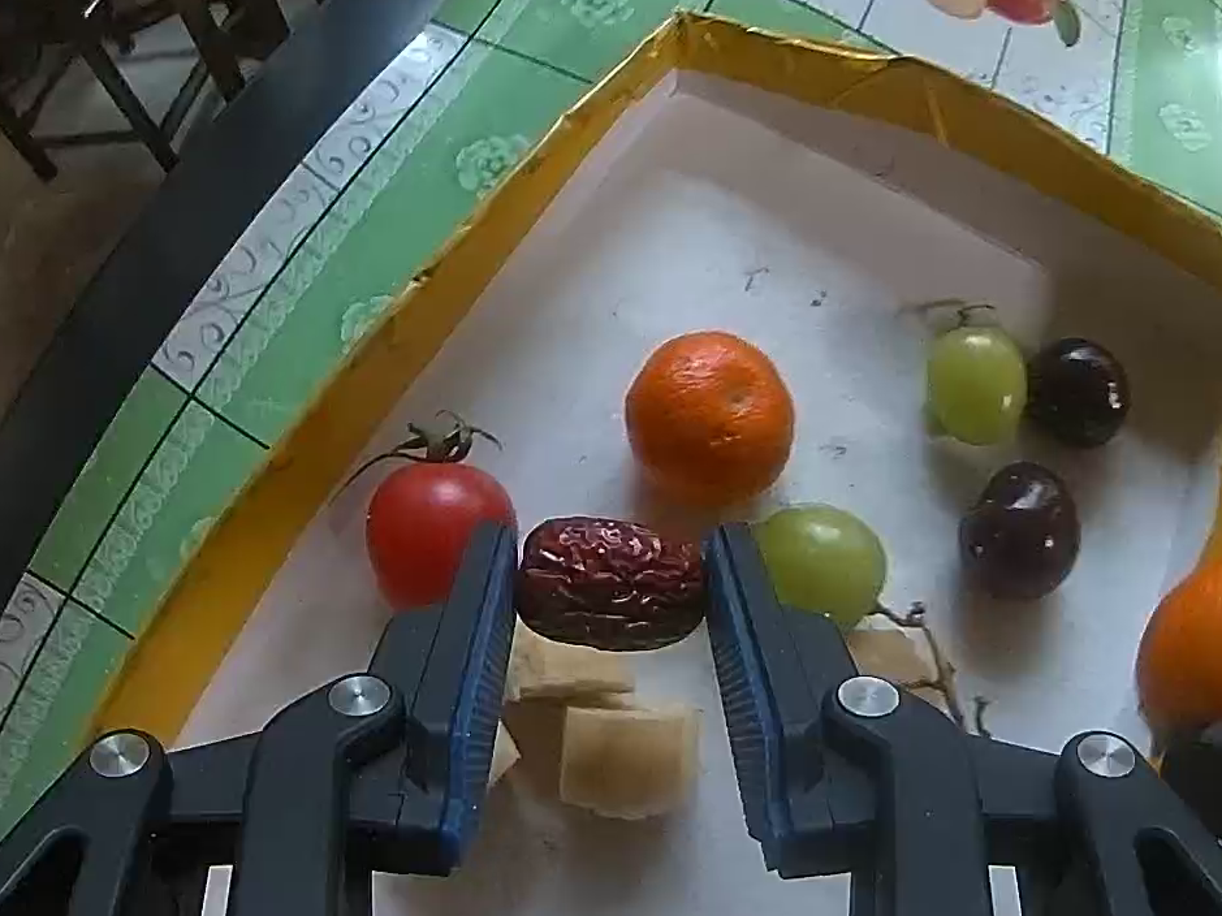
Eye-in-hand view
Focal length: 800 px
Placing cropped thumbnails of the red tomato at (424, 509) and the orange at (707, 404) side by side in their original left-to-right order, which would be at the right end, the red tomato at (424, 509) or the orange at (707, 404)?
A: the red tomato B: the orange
B
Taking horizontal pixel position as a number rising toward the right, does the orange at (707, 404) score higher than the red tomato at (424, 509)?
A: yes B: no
A
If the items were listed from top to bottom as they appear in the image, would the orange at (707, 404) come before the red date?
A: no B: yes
B
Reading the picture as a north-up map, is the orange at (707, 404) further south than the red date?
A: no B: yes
A
